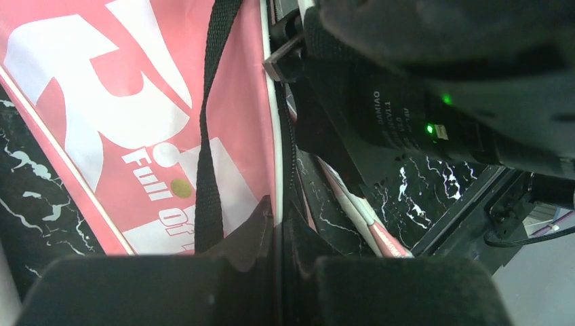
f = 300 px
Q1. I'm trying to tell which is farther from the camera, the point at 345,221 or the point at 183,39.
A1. point at 345,221

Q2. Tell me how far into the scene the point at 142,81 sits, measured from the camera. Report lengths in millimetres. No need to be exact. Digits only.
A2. 230

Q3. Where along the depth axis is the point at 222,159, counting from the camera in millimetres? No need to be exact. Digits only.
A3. 205

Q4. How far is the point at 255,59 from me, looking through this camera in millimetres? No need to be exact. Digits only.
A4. 126

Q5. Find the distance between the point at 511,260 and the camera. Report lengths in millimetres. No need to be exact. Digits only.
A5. 455

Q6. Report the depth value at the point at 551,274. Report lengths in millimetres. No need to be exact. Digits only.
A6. 502

